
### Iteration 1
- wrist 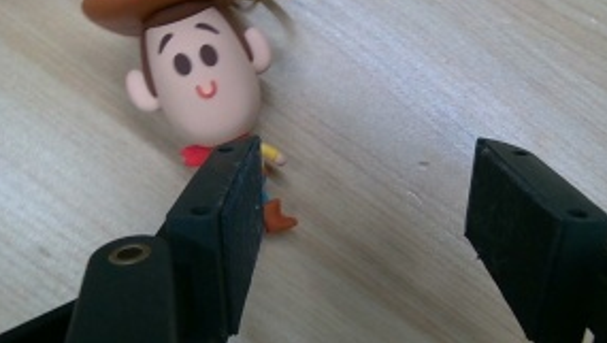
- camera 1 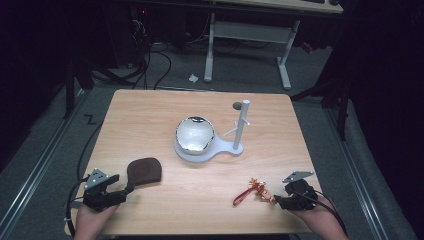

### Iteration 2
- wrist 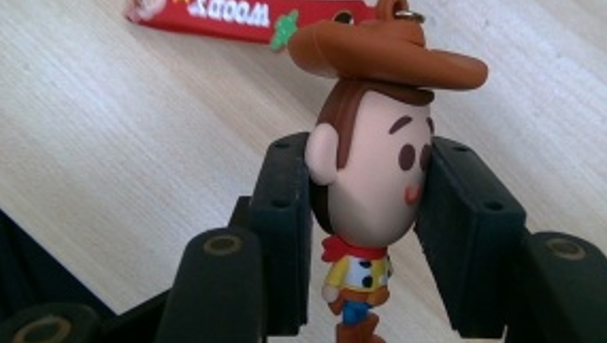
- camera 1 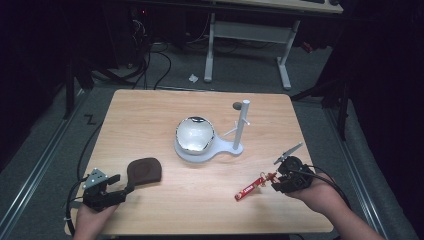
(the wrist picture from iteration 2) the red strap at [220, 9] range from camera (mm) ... 181
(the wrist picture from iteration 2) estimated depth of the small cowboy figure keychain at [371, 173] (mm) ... 91
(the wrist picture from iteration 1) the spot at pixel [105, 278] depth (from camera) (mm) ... 64
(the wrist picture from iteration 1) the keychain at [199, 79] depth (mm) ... 108
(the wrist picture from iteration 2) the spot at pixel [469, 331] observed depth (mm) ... 81
